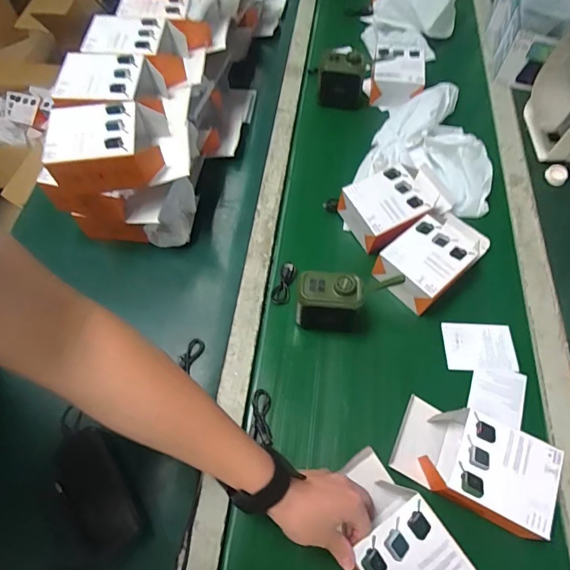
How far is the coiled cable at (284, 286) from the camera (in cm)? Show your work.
Edge pixels: (291, 263), (277, 305)
True size ≈ 6.9 cm
Size in the image = √((291 − 277)² + (305 − 263)²) = 44 px
Focal length ≈ 410 px
Depth = focal length × true size ÷ size in the image = 410 × 6.9 ÷ 44 = 64.3 cm
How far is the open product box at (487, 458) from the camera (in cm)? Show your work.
Edge pixels: (399, 431), (557, 499)
True size ≈ 20.7 cm
Size in the image = √((557 − 399)² + (499 − 431)²) = 172 px
Depth = focal length × true size ÷ size in the image = 410 × 20.7 ÷ 172 = 49.3 cm
